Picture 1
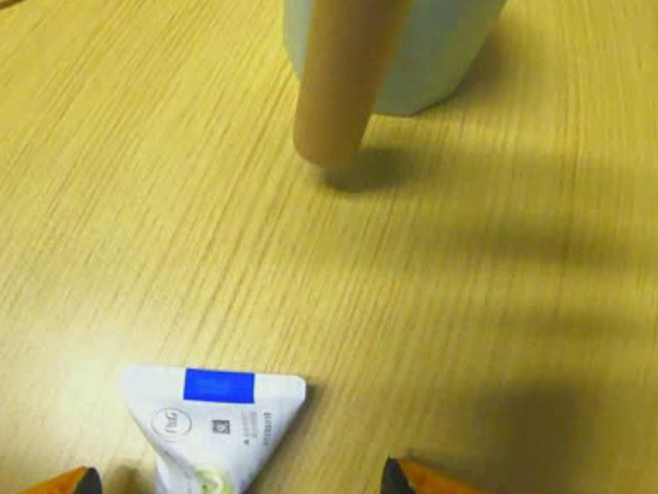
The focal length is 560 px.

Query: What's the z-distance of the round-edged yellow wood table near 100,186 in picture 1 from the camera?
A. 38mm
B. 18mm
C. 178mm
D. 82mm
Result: C
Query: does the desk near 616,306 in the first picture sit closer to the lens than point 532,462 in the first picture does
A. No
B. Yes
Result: A
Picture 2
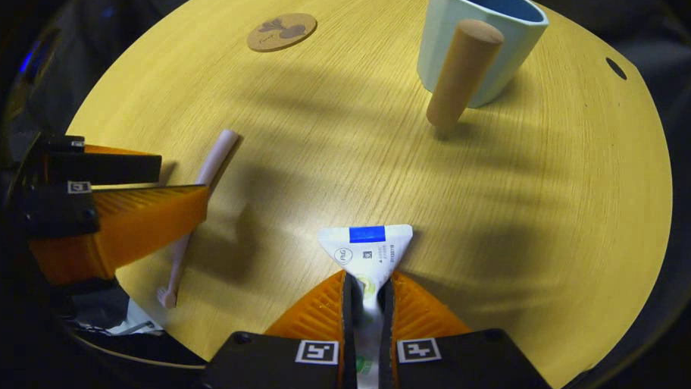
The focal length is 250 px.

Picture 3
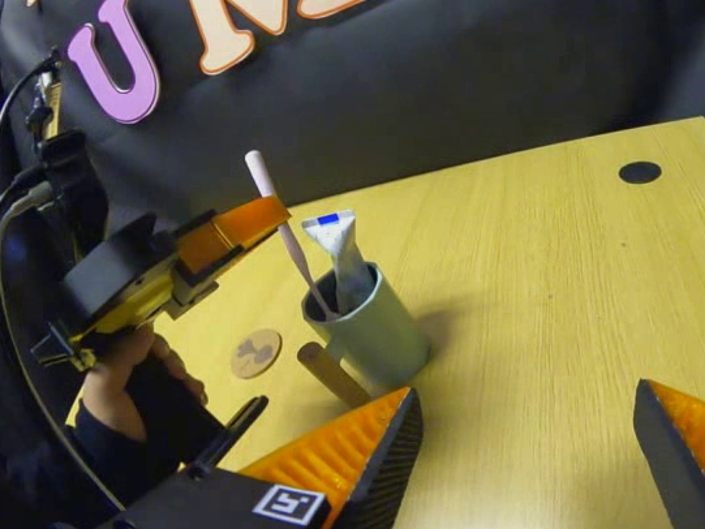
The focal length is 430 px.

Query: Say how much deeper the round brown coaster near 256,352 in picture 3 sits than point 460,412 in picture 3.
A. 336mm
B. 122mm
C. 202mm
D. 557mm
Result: C
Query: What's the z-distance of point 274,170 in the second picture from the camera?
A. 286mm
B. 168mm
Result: B
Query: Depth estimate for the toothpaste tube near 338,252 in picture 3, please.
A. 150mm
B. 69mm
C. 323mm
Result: C
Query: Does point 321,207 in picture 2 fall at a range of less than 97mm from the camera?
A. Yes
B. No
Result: B
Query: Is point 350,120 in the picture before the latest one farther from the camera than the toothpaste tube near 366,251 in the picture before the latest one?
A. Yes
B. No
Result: A
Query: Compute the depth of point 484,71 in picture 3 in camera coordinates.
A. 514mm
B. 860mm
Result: A
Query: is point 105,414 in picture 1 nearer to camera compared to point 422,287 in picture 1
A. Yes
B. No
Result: A
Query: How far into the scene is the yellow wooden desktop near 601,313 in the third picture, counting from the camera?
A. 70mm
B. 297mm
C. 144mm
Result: B
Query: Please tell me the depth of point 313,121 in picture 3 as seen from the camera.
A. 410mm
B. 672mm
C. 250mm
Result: B
